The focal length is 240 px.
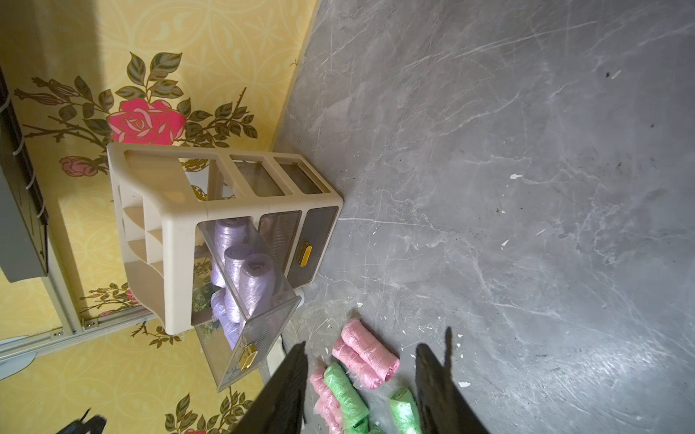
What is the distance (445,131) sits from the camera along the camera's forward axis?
300 mm

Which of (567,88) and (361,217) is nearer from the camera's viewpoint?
(567,88)

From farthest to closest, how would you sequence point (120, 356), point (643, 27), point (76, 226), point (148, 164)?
point (120, 356) > point (76, 226) > point (148, 164) > point (643, 27)

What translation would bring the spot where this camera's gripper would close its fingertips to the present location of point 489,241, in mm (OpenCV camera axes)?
(153, -27, 184)

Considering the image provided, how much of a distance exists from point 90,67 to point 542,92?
23.47 inches

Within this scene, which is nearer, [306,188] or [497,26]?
[497,26]

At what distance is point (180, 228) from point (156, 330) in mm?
799

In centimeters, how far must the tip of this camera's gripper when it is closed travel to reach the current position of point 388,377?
34.5

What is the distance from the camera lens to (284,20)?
453 millimetres

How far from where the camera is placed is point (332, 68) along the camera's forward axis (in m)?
0.426

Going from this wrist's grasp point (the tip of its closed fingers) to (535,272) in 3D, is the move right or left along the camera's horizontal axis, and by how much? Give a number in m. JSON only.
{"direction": "right", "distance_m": 0.185}

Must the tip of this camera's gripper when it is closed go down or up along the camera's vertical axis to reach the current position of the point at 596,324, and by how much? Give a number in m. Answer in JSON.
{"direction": "down", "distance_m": 0.041}

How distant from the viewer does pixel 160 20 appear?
1.205ft

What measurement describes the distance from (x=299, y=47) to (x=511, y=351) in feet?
1.949

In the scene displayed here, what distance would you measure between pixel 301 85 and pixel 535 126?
0.415 meters

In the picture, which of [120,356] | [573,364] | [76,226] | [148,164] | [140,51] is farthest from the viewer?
[120,356]

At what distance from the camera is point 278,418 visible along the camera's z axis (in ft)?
0.228

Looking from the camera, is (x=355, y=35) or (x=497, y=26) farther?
(x=355, y=35)

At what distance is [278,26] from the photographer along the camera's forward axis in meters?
0.455

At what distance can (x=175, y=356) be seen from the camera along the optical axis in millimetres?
798

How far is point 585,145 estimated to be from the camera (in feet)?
0.708

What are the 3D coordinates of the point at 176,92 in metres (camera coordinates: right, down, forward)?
(-0.327, -0.215, 0.445)

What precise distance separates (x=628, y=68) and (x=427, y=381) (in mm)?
278

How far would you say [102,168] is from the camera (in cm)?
46.9

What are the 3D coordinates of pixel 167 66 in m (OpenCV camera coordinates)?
(-0.317, -0.239, 0.412)

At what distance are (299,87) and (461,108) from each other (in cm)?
34.4

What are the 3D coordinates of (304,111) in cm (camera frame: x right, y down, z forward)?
(-10.3, -20.1, 49.4)
